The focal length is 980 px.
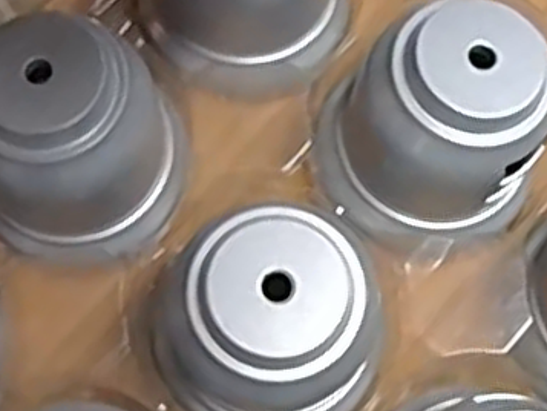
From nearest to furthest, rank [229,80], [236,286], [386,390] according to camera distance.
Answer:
[236,286]
[386,390]
[229,80]

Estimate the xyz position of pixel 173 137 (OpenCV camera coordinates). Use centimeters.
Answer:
(-4.1, -2.8, 40.7)

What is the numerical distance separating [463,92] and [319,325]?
98 millimetres

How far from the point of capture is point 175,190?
404 millimetres

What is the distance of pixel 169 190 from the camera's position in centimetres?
40.3

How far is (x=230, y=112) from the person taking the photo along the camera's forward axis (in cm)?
42.9

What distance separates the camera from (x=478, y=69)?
0.348 meters

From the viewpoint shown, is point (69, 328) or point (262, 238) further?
point (69, 328)

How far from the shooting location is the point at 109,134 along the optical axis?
0.348 m

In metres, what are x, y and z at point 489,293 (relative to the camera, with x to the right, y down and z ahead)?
(0.090, 0.037, 0.409)

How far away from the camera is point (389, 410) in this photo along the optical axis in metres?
0.386

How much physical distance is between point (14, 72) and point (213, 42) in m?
0.107

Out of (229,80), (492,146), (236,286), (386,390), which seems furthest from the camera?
(229,80)

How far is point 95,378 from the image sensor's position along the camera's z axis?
391 millimetres

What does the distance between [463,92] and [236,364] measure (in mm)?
123

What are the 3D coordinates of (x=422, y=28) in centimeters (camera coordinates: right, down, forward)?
(5.2, -6.2, 35.3)

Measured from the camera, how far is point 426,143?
36.7 centimetres

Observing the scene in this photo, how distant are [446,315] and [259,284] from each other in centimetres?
11.8

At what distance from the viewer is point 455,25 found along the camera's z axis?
352mm

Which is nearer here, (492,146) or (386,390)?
(492,146)

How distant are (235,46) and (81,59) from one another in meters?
0.099

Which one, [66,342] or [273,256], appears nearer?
[273,256]

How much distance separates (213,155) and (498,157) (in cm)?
12.6
